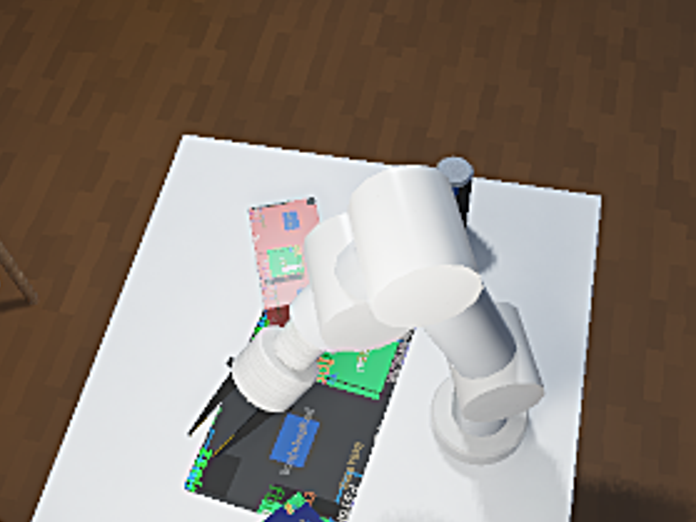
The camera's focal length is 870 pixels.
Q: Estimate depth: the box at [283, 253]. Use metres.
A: 1.23
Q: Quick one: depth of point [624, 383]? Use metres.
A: 1.98
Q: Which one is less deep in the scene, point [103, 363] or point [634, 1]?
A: point [103, 363]
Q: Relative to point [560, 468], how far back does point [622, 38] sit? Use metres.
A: 1.49
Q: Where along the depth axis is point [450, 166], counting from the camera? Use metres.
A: 1.22
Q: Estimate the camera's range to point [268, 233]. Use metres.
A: 1.25
